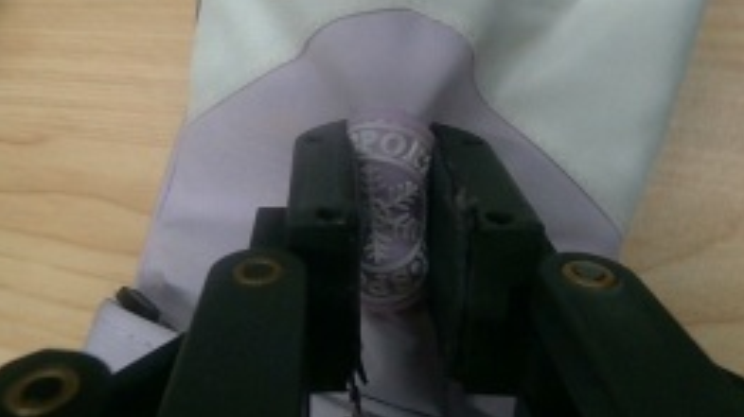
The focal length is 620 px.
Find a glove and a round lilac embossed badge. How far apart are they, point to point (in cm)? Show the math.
Glove: pixel (379, 32), depth ~ 10.6 cm
Round lilac embossed badge: pixel (390, 137), depth ~ 9.9 cm
Offset across the image ~ 1.8 cm
Depth offset = 10.6 - 9.9 = 0.7 cm
Straight-line distance = sqrt(offset across the image**2 + depth offset**2) = sqrt(1.8**2 + 0.7**2) = 1.9 cm
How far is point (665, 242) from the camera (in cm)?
14.2
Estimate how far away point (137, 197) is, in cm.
17.2
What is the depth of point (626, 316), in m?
0.06
